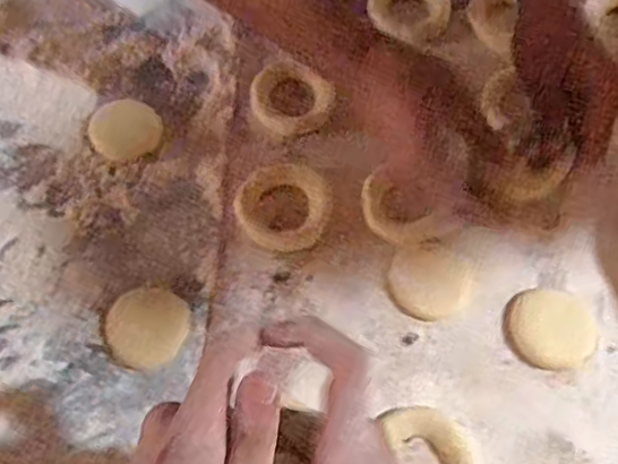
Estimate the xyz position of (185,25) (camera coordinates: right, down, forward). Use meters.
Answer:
(-0.115, -0.192, 0.601)

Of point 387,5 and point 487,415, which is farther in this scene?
point 387,5

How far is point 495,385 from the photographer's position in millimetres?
491

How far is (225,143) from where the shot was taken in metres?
0.565

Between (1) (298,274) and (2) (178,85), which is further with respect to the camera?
(2) (178,85)

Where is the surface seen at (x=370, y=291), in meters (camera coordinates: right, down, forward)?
(0.049, 0.048, 0.517)

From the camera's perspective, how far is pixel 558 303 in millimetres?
511

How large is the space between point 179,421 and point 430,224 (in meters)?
0.300

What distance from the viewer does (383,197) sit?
534 mm

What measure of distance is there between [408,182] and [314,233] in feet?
0.290

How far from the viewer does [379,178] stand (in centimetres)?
53.6

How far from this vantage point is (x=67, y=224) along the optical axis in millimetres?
527

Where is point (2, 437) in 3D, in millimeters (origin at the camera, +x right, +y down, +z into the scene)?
(-221, 148, 466)

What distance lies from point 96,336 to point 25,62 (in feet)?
0.855

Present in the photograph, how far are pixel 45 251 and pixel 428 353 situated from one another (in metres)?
0.313

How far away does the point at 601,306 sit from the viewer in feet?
1.679

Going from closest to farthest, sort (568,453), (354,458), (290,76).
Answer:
(354,458) → (568,453) → (290,76)

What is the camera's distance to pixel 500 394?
48.8 centimetres

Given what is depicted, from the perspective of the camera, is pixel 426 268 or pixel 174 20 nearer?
pixel 426 268

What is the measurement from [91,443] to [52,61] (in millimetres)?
333

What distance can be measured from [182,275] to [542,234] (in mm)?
295

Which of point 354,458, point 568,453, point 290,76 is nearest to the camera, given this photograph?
point 354,458

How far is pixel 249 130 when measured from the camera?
22.29 inches
